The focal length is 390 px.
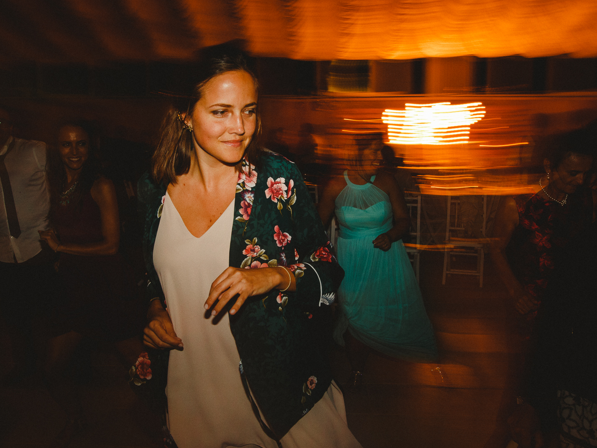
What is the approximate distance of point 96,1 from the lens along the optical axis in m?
2.72

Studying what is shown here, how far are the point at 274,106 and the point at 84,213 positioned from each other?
4.47 m

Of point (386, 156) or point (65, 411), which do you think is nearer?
point (65, 411)

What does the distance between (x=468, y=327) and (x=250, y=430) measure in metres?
3.60

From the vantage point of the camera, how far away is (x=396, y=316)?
3.19 metres

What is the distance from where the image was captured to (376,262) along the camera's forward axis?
10.5 ft

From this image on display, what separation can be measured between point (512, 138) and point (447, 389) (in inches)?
198

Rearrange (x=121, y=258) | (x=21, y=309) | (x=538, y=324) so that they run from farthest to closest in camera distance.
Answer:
(x=21, y=309) > (x=121, y=258) > (x=538, y=324)

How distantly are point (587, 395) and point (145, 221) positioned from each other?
173 cm

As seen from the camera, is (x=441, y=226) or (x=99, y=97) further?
(x=441, y=226)

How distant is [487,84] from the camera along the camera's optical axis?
5.07 m

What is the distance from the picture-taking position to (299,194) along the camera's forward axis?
1320 millimetres

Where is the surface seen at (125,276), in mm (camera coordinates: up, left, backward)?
(-324, 1083, -2373)

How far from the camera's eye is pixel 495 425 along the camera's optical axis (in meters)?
2.71

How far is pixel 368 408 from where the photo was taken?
2.89 meters

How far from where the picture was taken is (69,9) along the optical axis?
2.82 m

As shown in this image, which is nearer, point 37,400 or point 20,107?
point 37,400

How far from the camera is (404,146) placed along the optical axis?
671 centimetres

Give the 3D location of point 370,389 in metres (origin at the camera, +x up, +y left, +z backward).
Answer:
(-1.30, -0.56, -3.12)

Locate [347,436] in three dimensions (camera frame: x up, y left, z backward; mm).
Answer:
(-711, -162, -1337)

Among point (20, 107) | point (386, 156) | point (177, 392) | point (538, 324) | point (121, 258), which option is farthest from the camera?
point (20, 107)

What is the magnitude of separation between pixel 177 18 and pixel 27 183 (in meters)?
1.69

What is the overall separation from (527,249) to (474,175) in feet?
16.0
